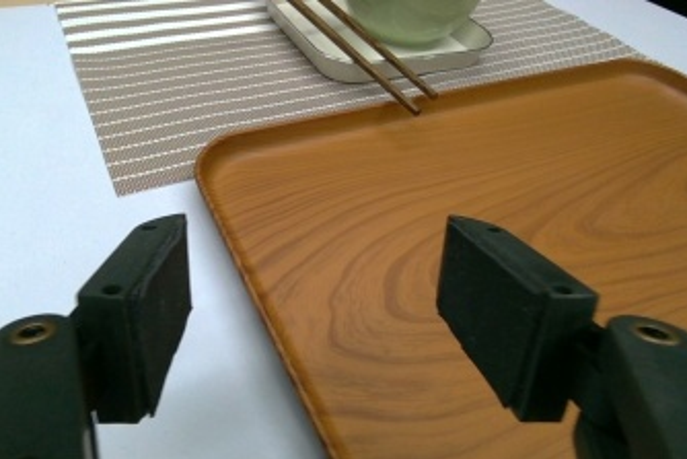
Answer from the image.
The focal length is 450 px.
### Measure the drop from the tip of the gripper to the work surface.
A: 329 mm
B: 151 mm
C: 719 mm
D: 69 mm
D: 69 mm

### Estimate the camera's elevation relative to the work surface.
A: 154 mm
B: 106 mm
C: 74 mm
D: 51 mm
A: 154 mm

